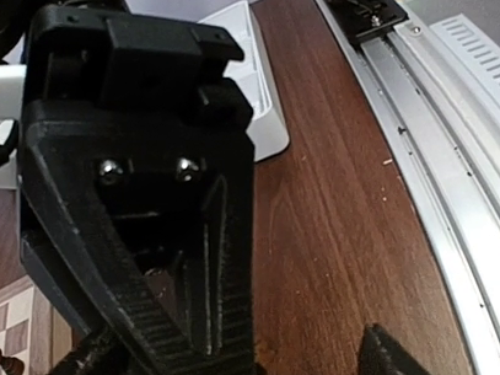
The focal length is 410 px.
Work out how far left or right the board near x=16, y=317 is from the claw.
0.187 meters to the left or so.

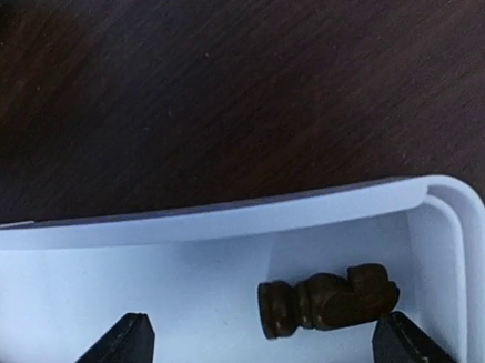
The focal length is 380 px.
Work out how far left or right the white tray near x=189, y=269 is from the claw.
0.023 meters to the left or so.

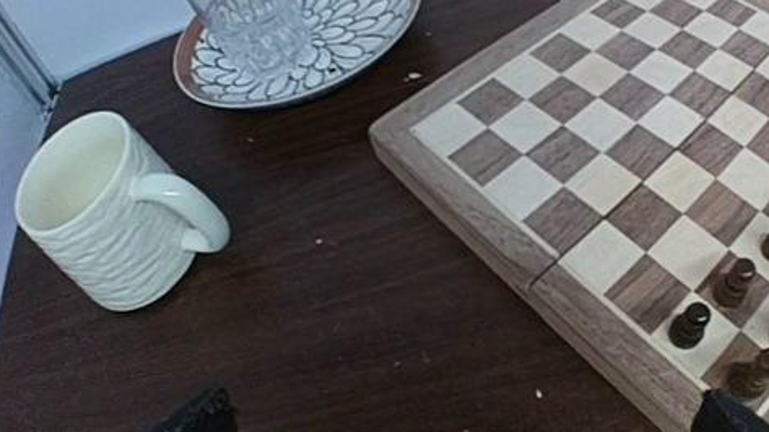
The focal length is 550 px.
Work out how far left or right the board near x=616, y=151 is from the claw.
0.083 meters to the right or so.

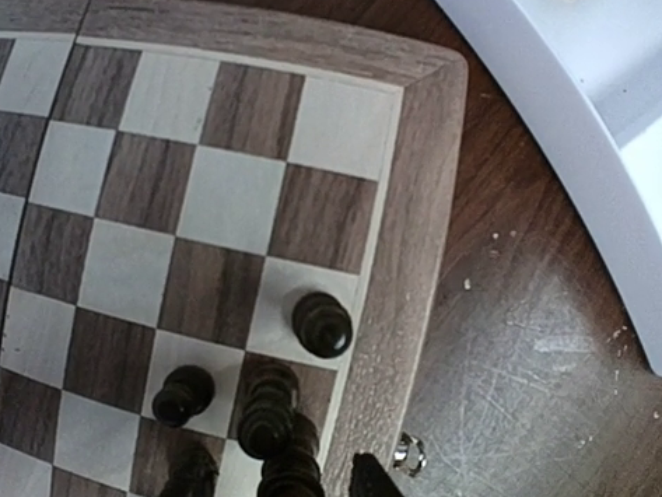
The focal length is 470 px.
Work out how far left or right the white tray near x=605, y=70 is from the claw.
0.143 meters to the right or so.

